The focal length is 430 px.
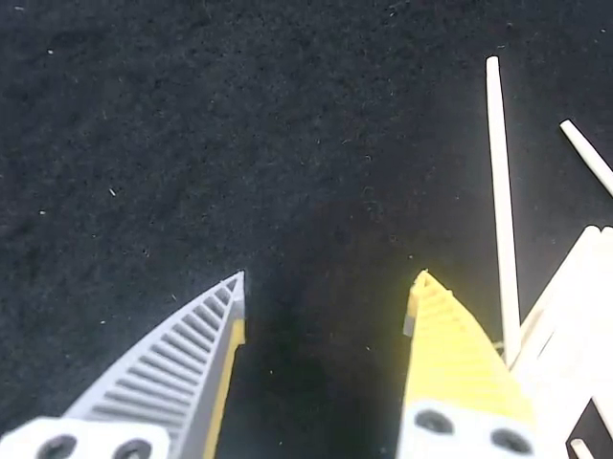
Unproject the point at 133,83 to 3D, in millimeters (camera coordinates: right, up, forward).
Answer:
(-58, 50, 158)

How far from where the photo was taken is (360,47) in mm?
178

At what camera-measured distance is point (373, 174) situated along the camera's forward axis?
0.549 feet

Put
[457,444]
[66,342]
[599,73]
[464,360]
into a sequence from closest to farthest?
[457,444] → [464,360] → [66,342] → [599,73]

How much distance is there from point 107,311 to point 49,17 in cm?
10.8

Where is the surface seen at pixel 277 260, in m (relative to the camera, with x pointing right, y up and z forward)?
(-0.006, -0.013, 0.154)

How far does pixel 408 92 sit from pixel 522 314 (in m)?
0.098

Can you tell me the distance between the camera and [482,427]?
0.074 m

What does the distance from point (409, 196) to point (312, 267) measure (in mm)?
48

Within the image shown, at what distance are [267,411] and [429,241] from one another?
8.5cm

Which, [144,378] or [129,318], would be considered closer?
[144,378]

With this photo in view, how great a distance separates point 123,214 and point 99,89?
0.153 ft

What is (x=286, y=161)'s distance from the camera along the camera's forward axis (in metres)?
0.162

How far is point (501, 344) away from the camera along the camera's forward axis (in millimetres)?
163

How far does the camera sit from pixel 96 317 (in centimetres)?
14.0

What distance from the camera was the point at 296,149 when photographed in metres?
0.164

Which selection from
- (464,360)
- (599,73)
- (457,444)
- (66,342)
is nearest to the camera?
(457,444)

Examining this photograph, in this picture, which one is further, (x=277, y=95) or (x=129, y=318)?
(x=277, y=95)

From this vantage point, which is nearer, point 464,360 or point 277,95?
point 464,360

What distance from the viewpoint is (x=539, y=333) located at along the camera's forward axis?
0.166 m

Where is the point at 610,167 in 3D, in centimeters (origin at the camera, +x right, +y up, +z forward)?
(13.7, 2.4, 19.0)

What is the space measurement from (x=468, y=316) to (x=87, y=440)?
0.089 meters

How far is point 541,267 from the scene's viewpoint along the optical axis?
173 millimetres
